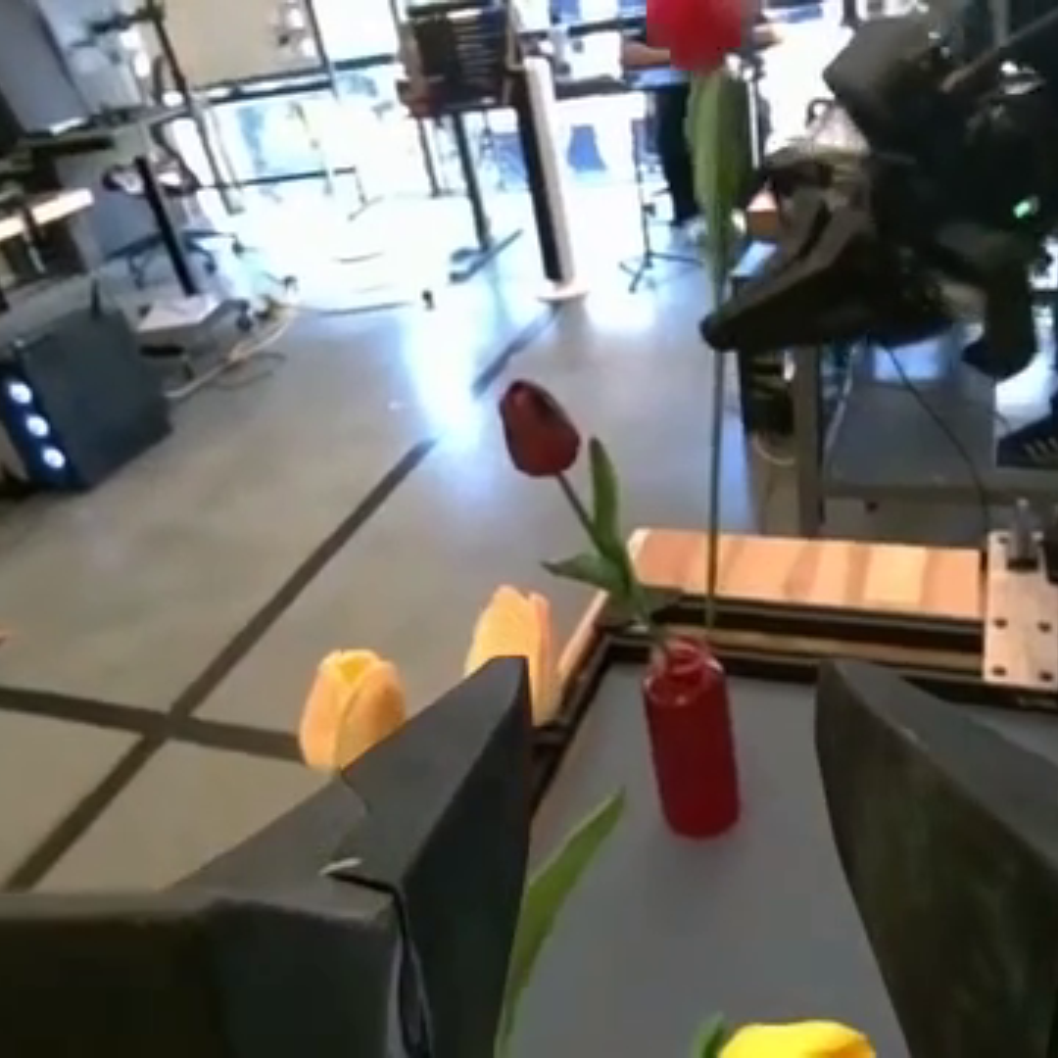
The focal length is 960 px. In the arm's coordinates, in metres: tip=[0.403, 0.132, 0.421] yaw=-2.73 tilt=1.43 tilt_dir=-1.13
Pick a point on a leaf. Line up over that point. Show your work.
Leaf: at (565, 865)
Spot straight below the gripper: below the image
Offset right in the image ≈ -0.045 m
Offset up in the image ≈ 0.149 m
Image right, in the arm's axes = (cos(yaw), sin(yaw)) = (cos(-2.73), sin(-2.73)) = (-0.916, -0.400)
Image up, in the arm's axes = (-sin(yaw), cos(yaw)) = (0.400, -0.916)
Move = offset right · image right + offset up · image up = -0.045 · (-0.916, -0.400) + 0.149 · (0.400, -0.916) = (0.101, -0.118) m
Target = tip + move = (0.403, 0.132) + (0.101, -0.118) = (0.504, 0.014) m
Length of the move = √(0.101² + (-0.118)²) = 0.155 m
Lined up already (within 0.02 m)? 0.155 ≥ 0.02, so no
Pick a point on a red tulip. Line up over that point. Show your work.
Red tulip: at (539, 430)
Spot straight below the gripper: below the image
Offset right in the image ≈ -0.047 m
Offset up in the image ≈ 0.314 m
Image right, in the arm's axes = (cos(yaw), sin(yaw)) = (cos(-2.73), sin(-2.73)) = (-0.916, -0.400)
Image up, in the arm's axes = (-sin(yaw), cos(yaw)) = (0.400, -0.916)
Move = offset right · image right + offset up · image up = -0.047 · (-0.916, -0.400) + 0.314 · (0.400, -0.916) = (0.169, -0.269) m
Target = tip + move = (0.403, 0.132) + (0.169, -0.269) = (0.572, -0.137) m
Length of the move = √(0.169² + (-0.269)²) = 0.318 m
Lined up already (within 0.02 m)? 0.318 ≥ 0.02, so no
